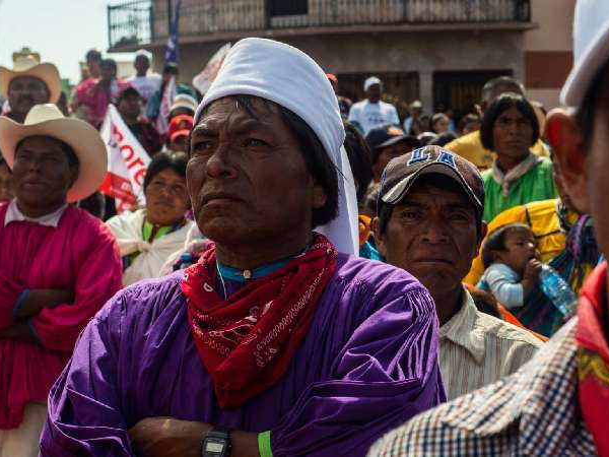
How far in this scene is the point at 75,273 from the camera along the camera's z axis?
198 inches

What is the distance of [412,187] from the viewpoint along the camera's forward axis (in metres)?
3.50

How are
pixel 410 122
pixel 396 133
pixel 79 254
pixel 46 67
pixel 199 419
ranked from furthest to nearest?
pixel 410 122
pixel 46 67
pixel 396 133
pixel 79 254
pixel 199 419

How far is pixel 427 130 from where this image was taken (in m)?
19.5

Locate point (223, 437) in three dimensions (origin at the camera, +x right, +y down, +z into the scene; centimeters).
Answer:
(-19, 50, 237)

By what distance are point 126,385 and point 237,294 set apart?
0.36 metres

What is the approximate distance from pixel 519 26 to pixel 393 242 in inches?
1030

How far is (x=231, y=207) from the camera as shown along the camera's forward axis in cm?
263

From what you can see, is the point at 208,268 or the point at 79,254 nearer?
the point at 208,268

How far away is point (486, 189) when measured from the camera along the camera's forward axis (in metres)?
6.84

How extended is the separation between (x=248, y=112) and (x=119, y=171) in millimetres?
5942

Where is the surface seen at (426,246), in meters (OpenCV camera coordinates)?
(0.43, 0.06, 3.46)

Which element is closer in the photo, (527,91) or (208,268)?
(208,268)

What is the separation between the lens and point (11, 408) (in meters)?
4.90

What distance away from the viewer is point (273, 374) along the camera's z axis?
2.47m

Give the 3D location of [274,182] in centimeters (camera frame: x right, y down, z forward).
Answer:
(-8, -12, 268)

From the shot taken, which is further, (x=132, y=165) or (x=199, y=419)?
(x=132, y=165)

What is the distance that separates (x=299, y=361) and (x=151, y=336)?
0.39m

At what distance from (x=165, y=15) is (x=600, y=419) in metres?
32.1

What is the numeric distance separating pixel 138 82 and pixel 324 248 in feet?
41.3

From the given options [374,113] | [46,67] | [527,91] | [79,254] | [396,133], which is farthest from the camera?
[527,91]

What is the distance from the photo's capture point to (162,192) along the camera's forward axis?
6.31 meters

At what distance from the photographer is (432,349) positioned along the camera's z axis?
8.31 ft
